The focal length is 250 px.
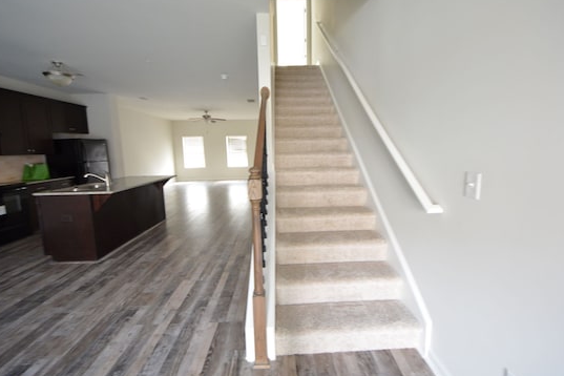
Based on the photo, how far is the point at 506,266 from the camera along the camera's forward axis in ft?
3.48

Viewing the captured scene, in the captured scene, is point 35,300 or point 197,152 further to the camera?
point 197,152

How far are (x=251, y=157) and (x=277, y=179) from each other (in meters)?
8.18

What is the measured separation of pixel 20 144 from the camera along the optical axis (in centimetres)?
454

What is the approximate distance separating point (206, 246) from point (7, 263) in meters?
2.45

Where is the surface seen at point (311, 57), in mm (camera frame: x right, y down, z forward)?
(734, -3217, 6095)

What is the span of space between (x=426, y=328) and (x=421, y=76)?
160 centimetres

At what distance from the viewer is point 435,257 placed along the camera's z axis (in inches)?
60.6

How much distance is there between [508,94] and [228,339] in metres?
2.17

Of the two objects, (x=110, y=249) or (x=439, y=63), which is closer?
(x=439, y=63)

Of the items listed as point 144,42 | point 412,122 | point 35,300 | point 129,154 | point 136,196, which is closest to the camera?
point 412,122

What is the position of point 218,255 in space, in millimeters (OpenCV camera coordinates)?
(-821, 884, 3412)

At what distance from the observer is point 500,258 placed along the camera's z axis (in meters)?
1.09

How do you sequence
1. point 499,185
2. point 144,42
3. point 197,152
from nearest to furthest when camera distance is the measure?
point 499,185
point 144,42
point 197,152

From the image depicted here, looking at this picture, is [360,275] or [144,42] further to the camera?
[144,42]

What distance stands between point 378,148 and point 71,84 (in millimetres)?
6010

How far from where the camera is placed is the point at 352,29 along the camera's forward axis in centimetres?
281

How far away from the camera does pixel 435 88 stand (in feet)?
4.69

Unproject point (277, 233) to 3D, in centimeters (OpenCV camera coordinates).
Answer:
(-3, 41, 233)

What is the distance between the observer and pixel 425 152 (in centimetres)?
155

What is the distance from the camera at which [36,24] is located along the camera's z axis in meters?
2.65

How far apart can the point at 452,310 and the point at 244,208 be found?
485 centimetres

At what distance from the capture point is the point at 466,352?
133 centimetres
